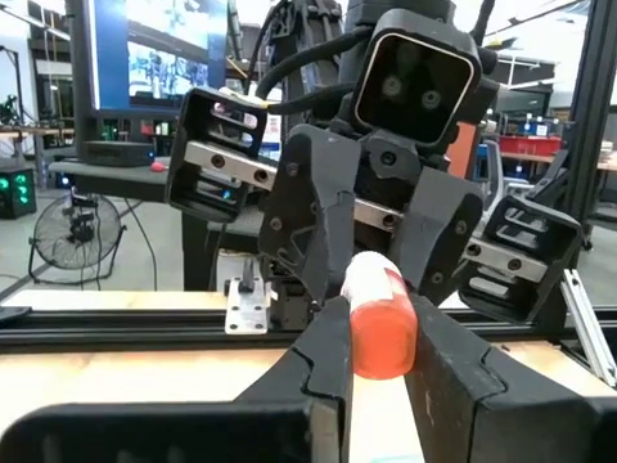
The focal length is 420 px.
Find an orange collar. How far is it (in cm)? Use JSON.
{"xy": [383, 327], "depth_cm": 9.1}
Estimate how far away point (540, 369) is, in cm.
50.7
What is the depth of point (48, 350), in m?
0.46
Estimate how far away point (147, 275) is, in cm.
288.9
